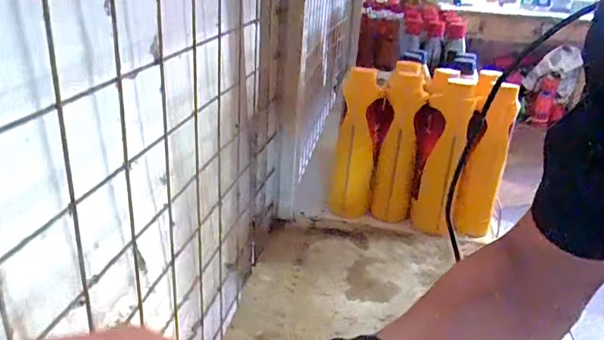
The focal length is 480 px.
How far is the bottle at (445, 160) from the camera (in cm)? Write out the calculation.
Opposite edges: (454, 70), (431, 235)
Real size ≈ 27.1 cm
Apparent size = √((454 − 431)² + (235 − 70)²) = 167 px
Depth = focal length × real size / apparent size = 480 × 27.1 / 167 = 77.9 cm
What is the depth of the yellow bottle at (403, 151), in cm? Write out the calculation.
Opposite edges: (411, 62), (390, 222)
Real size ≈ 26.8 cm
Apparent size = √((411 − 390)² + (222 − 62)²) = 161 px
Depth = focal length × real size / apparent size = 480 × 26.8 / 161 = 79.9 cm
